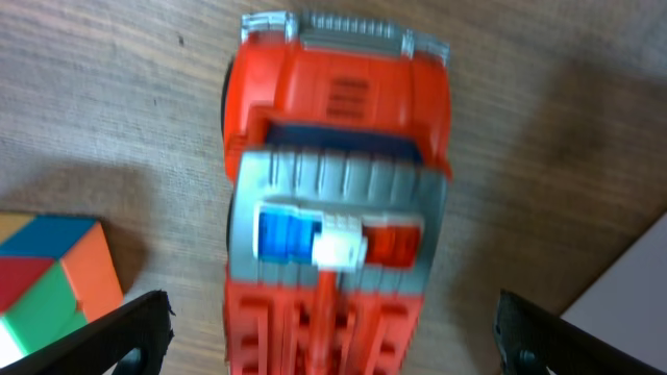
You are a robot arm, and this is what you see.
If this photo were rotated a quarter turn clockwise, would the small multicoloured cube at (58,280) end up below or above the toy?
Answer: above
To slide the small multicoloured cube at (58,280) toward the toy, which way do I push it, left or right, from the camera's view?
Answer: right
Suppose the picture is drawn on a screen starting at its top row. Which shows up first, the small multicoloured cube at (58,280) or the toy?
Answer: the toy
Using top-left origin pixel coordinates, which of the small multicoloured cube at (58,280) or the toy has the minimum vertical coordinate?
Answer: the toy
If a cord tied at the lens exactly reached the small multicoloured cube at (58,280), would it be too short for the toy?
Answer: no
